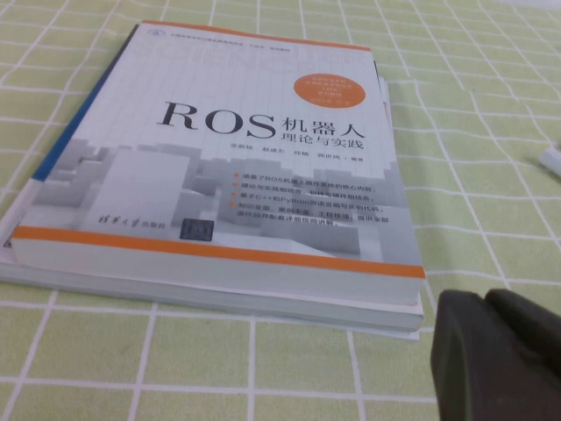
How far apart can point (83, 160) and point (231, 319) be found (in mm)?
127

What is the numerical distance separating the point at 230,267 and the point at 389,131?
6.23 inches

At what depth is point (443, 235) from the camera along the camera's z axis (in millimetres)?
326

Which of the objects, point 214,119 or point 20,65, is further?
point 20,65

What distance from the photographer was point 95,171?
30.1 cm

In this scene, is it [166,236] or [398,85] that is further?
[398,85]

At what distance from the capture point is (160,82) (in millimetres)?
384

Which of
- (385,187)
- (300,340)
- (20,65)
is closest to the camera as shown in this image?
(300,340)

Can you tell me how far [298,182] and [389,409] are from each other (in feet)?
0.423

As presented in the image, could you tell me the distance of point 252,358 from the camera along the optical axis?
0.838 feet

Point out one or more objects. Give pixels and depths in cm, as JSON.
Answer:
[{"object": "book", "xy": [263, 131], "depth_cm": 34.3}]

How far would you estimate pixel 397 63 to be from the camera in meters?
0.515

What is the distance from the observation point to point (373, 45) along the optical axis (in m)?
0.545

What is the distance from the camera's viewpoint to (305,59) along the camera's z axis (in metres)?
0.427

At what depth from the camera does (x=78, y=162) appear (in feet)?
1.002

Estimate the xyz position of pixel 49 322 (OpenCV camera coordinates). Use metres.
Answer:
(-0.116, 0.053, 0.267)

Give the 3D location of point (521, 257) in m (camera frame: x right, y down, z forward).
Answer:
(0.138, 0.024, 0.312)

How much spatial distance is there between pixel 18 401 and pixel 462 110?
14.97 inches
